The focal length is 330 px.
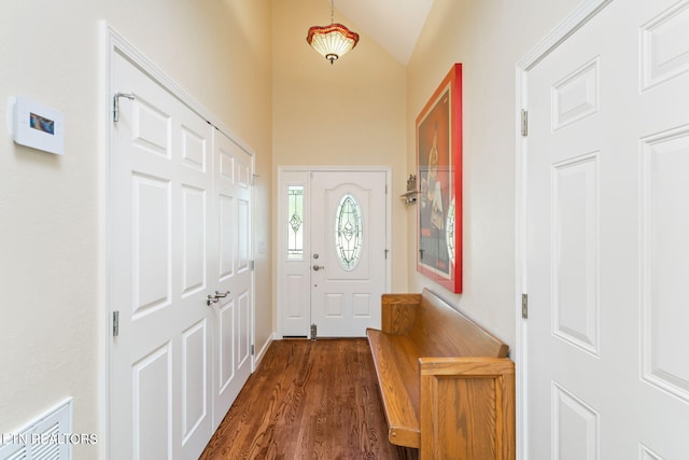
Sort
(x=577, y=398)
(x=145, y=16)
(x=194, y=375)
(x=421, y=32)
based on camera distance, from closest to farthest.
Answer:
(x=577, y=398), (x=145, y=16), (x=194, y=375), (x=421, y=32)

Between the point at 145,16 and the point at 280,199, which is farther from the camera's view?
the point at 280,199

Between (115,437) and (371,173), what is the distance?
343 centimetres

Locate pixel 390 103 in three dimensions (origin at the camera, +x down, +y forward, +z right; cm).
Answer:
(-156, 406, 57)

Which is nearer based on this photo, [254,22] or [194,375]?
[194,375]

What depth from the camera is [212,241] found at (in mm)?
2115

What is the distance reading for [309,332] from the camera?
404cm

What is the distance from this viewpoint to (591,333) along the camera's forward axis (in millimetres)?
1012

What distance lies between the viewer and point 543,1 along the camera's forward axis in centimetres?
123

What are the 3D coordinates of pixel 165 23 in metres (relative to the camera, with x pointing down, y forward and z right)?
(-0.99, 1.56, -0.86)

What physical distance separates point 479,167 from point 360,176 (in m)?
2.35

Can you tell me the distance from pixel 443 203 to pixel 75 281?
210 centimetres

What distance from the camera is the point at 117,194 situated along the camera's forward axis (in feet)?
4.03

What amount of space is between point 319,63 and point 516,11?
3026 mm

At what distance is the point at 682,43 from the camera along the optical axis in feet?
2.47

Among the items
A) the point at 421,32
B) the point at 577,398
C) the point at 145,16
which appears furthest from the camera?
the point at 421,32

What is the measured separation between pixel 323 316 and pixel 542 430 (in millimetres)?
2983

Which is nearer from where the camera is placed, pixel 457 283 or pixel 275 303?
pixel 457 283

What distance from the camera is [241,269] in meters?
2.74

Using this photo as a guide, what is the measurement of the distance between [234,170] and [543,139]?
208 cm

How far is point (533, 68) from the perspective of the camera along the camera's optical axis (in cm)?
132

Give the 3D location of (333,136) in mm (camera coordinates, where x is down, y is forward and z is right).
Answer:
(-1165, 4066, -141)

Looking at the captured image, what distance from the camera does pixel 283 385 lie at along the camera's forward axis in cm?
285
